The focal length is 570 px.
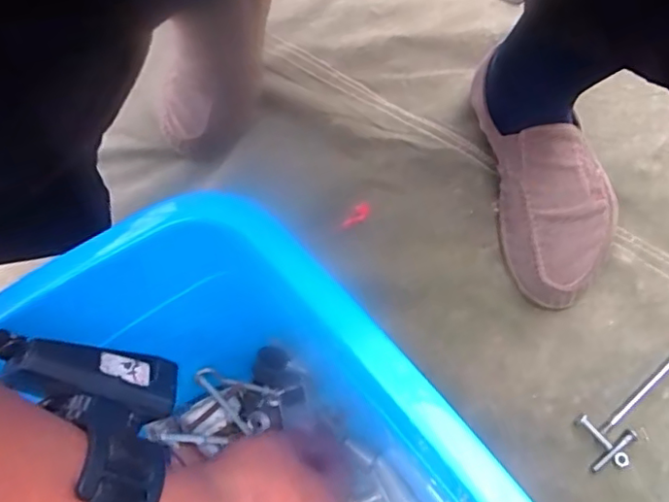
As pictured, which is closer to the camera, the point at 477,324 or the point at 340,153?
the point at 477,324

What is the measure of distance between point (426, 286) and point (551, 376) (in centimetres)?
12.3

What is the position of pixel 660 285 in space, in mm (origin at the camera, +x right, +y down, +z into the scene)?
(278, 30, 452)

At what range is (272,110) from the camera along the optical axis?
0.588 meters

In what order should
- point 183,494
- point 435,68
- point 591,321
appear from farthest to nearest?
point 435,68, point 591,321, point 183,494

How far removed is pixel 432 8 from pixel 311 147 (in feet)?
0.738

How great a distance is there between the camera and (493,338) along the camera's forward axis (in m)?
0.450

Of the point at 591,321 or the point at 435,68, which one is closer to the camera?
the point at 591,321

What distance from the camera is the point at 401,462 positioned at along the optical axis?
1.342 feet

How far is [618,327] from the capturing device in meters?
0.448

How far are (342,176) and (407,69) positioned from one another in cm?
14.8

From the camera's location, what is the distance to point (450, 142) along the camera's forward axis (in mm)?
542

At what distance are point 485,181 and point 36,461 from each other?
411mm

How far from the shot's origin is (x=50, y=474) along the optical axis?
0.226 m

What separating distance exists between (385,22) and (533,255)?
0.327m

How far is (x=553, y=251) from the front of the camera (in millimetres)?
448

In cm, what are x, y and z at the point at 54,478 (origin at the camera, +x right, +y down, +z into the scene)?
(-9.9, 8.2, 22.7)

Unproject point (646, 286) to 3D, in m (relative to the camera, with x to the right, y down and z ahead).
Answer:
(0.267, 0.031, 0.457)

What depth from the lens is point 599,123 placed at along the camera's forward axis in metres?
0.530

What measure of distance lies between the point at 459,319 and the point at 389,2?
0.387 meters

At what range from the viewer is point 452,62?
593 mm

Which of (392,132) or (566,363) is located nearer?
(566,363)

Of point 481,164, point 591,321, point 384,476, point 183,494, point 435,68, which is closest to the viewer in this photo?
point 183,494
